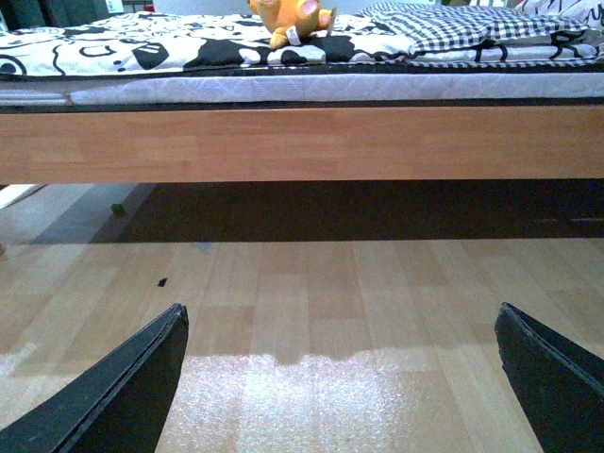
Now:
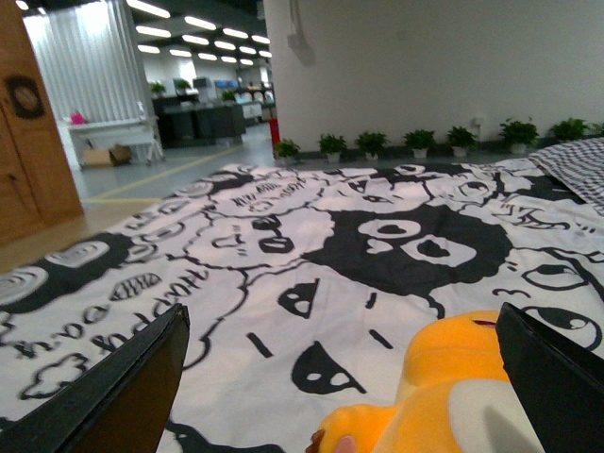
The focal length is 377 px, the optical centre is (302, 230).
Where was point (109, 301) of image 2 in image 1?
out of view
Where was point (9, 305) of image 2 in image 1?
out of view
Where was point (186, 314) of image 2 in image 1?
on the gripper
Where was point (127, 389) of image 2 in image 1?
on the gripper
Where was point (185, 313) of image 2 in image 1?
on the gripper
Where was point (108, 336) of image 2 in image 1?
out of view
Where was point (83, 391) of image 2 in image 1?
on the gripper
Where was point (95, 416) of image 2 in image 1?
on the gripper
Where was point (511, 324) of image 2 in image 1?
on the gripper
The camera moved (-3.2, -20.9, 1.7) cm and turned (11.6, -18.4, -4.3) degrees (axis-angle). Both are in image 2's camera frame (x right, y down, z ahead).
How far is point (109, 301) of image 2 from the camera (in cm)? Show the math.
Same point in image 1: out of view, so can't triangulate
Depth ≈ 58.2 cm
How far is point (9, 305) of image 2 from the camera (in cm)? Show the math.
Same point in image 1: out of view, so can't triangulate
Depth ≈ 61.1 cm
